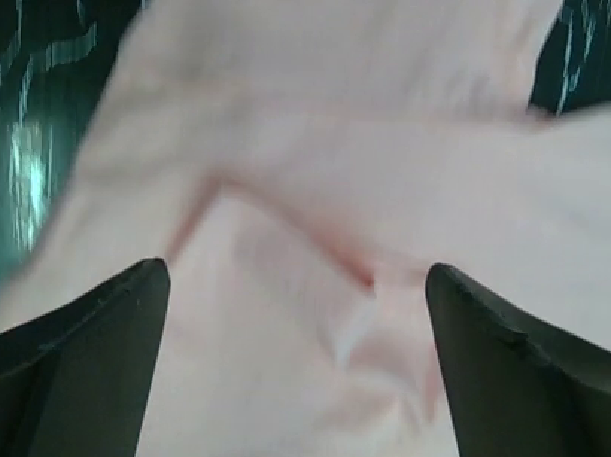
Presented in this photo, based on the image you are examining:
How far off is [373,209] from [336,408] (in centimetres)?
12.3

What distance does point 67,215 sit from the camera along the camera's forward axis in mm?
282

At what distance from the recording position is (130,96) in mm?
273

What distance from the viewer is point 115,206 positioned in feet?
0.938

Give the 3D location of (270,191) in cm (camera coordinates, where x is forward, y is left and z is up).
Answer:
(30.1, 1.8, 1.9)

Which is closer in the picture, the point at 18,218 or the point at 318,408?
the point at 18,218

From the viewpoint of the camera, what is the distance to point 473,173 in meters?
0.324

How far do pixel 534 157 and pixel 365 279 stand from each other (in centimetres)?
11.9

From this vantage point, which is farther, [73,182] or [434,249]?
[434,249]

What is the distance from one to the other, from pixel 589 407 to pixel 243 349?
0.269m

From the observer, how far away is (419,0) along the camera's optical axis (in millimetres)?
289

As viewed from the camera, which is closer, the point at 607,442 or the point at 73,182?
the point at 607,442

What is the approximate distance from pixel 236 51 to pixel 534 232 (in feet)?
0.663

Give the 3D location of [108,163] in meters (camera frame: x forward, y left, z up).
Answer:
(0.280, 0.096, 0.032)

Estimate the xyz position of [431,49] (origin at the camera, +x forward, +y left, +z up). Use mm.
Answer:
(299, -66, 93)

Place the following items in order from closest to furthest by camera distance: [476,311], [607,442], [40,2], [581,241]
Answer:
[607,442] < [476,311] < [40,2] < [581,241]

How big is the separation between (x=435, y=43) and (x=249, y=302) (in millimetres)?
169

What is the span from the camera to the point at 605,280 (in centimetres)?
36.6

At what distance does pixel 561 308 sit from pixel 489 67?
0.524 ft

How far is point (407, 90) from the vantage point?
30.2 cm

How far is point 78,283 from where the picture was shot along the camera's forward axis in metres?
0.292

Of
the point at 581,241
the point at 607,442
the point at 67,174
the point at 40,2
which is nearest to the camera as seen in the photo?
the point at 607,442

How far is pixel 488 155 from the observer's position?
12.75 inches
